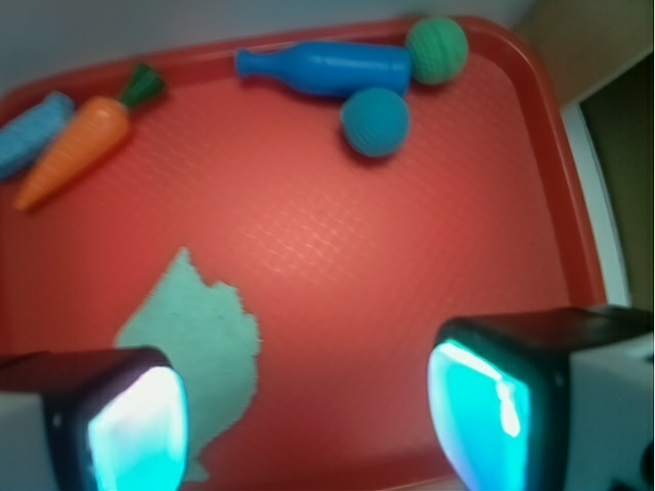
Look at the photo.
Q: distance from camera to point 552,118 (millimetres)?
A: Point 552,118 sits about 217 mm away.
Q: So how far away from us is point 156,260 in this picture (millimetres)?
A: Looks like 218 mm.
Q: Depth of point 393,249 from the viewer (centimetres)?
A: It's about 22.2 cm away.
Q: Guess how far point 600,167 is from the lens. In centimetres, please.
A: The camera is 23.7 cm from point 600,167.
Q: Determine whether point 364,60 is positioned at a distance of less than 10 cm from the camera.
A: No.
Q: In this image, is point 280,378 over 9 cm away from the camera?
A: Yes.
